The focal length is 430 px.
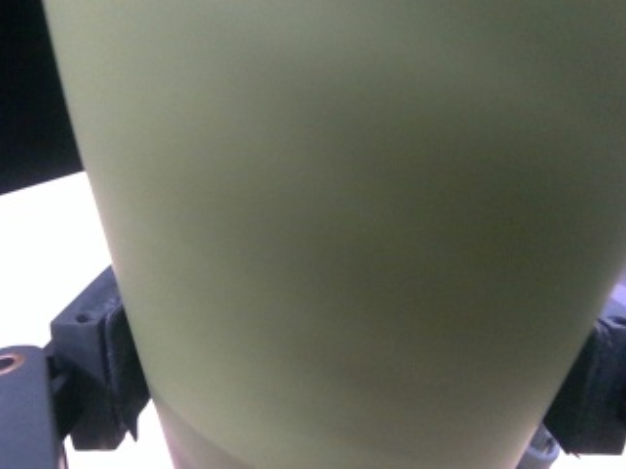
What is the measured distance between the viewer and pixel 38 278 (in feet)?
1.177

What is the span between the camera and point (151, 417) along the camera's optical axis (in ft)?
0.841

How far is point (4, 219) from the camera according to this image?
1.420ft

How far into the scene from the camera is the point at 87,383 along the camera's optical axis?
2.62 inches

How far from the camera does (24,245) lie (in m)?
0.398

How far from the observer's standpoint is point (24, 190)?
49.3 centimetres

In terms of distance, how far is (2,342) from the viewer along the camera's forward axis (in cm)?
29.5

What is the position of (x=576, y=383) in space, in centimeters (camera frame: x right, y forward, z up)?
(4.4, 7.4, -2.5)

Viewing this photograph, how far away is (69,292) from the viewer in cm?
34.7
